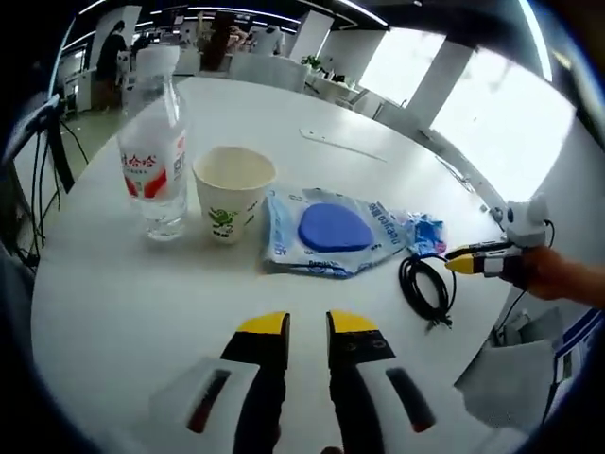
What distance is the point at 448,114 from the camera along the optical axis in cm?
205.0

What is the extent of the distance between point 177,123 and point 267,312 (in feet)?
0.568

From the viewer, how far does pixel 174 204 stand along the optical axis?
0.144 m

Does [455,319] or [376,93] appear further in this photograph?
[376,93]

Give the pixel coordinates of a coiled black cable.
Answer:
(427,287)

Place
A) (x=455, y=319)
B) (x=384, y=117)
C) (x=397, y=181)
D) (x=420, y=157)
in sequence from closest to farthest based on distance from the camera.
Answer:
(x=455, y=319)
(x=397, y=181)
(x=420, y=157)
(x=384, y=117)

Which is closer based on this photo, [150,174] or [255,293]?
[150,174]

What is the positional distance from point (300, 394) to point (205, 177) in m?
0.209

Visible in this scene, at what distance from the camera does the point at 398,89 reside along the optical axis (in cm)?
285.7

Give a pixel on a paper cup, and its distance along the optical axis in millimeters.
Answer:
(232, 192), 140 millimeters

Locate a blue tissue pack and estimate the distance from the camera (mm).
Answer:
(423, 232), 339 mm

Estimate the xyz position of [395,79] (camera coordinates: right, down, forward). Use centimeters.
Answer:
(170.8, -287.6, 287.1)

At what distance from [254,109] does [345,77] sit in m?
3.887

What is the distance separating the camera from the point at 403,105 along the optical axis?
2712 mm

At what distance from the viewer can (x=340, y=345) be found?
8.0cm

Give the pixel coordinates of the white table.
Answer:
[113, 312]

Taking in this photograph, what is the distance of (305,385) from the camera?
0.432ft

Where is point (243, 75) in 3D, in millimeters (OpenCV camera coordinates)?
(-347, -799, 792)

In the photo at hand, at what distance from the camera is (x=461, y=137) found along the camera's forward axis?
76.55 inches

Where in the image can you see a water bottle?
[153, 151]

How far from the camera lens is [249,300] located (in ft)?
0.554

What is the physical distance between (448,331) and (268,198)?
0.330 meters
